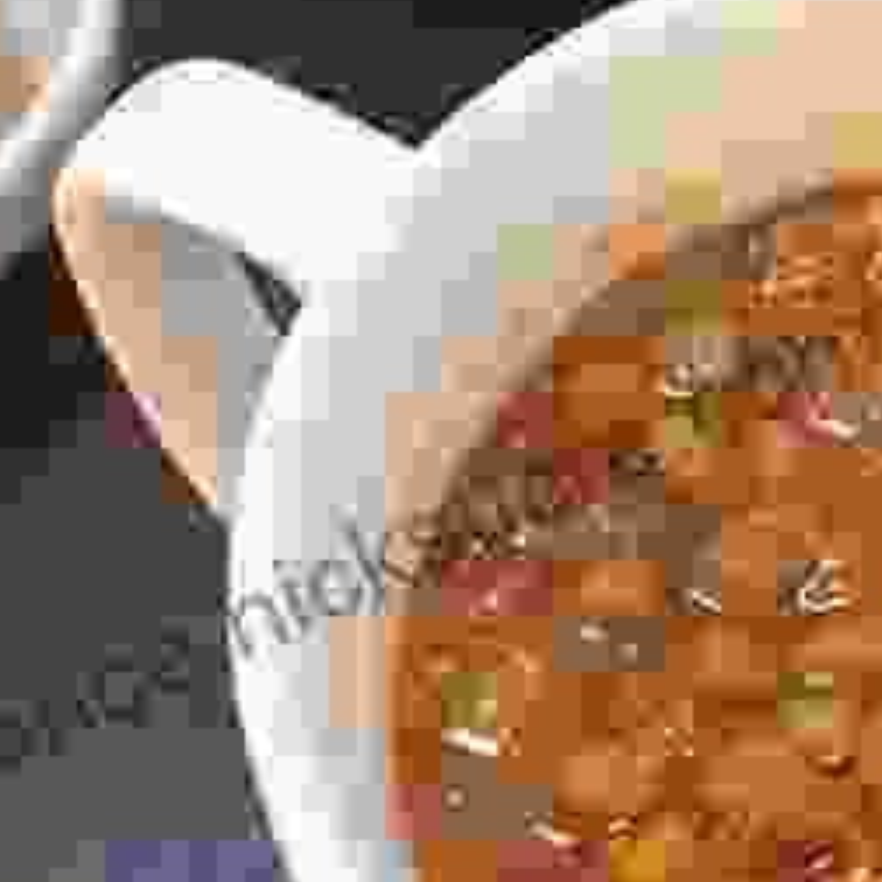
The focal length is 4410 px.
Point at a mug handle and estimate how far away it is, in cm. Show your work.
Location: (201, 232)
Endpoints: (162, 449), (260, 78)
Apparent size = sqrt((260 - 162)^2 + (449 - 78)^2) = 384 px
Real size: about 2.9 cm
Depth = focal length * real size / apparent size = 4410 * 2.9 / 384 = 33.3 cm
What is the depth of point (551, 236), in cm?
35.1
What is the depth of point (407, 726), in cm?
33.0
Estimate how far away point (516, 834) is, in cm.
32.8
